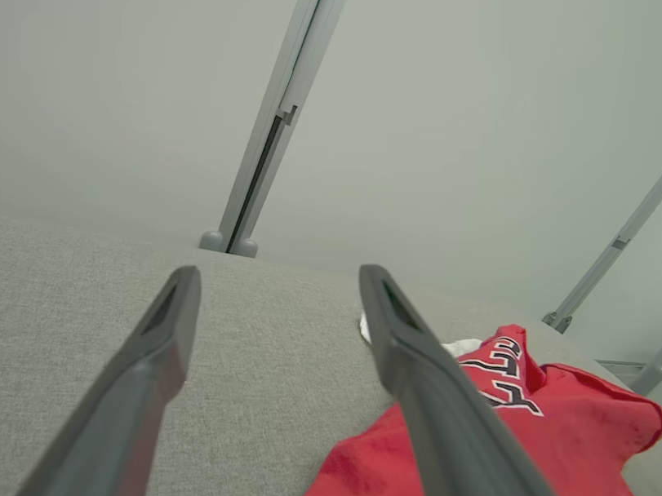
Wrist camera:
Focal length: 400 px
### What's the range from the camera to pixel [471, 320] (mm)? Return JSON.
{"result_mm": 557}

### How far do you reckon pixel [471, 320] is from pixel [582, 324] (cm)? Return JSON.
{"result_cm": 100.9}

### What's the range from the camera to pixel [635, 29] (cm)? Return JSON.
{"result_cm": 84.9}

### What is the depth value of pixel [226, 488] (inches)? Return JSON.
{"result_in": 7.7}

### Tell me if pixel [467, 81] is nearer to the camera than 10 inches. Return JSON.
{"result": false}

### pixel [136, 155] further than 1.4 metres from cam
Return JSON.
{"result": false}

